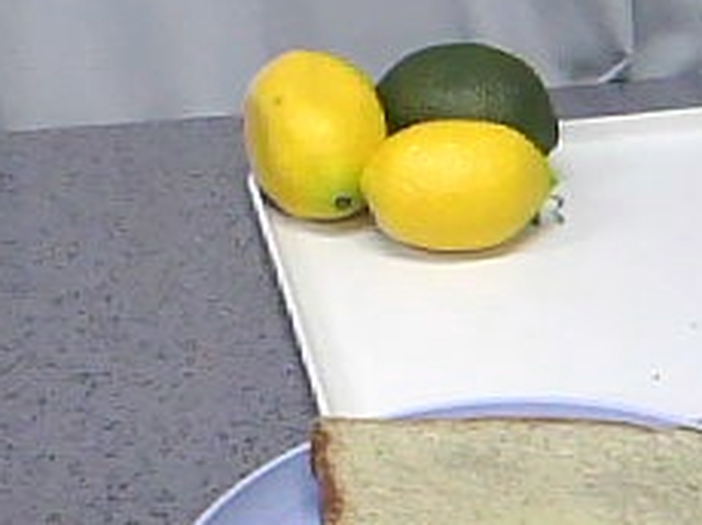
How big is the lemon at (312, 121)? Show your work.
Actual size ≈ 7.3 cm
Endpoints: (285, 209), (334, 55)
Size in the image = √((334 - 285)² + (209 - 55)²) = 162 px
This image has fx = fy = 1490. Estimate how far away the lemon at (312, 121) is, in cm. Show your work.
Distance from the camera = focal length × actual size / size in the image = 1490 × 7.3 / 162 = 67.1 cm
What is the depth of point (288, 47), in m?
0.788
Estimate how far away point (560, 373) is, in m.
0.588
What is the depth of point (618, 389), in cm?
57.9
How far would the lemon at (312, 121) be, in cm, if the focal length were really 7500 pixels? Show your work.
Distance from the camera = focal length × actual size / size in the image = 7500 × 7.3 / 162 = 338.0 cm
